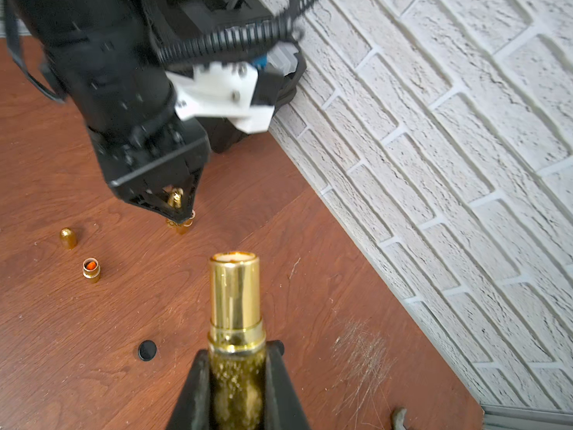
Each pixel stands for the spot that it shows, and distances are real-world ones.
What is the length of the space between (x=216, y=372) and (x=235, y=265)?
0.029 metres

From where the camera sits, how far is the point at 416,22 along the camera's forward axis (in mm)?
447

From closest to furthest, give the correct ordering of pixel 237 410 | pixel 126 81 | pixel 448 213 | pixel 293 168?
pixel 237 410, pixel 126 81, pixel 448 213, pixel 293 168

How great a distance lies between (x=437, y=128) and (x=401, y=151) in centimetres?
6.4

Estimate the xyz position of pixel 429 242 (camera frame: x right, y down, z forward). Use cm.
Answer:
(28.0, 5.3, 58.8)

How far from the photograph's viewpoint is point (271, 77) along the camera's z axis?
204 mm

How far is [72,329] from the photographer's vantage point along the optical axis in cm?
28.5

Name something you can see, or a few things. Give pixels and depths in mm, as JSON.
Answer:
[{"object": "lipstick", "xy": [236, 298], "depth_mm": 72}]

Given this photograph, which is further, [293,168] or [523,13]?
[293,168]

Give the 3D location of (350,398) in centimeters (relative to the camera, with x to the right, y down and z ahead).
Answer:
(10.5, 29.4, 47.2)

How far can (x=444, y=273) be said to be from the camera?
1.967ft

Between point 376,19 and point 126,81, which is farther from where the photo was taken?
point 376,19

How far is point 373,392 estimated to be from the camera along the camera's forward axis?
1.655 ft

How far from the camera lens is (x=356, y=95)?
540 millimetres

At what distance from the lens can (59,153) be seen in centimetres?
35.0

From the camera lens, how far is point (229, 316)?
7.2cm

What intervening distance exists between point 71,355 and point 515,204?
26.51 inches

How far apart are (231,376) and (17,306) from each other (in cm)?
36.6
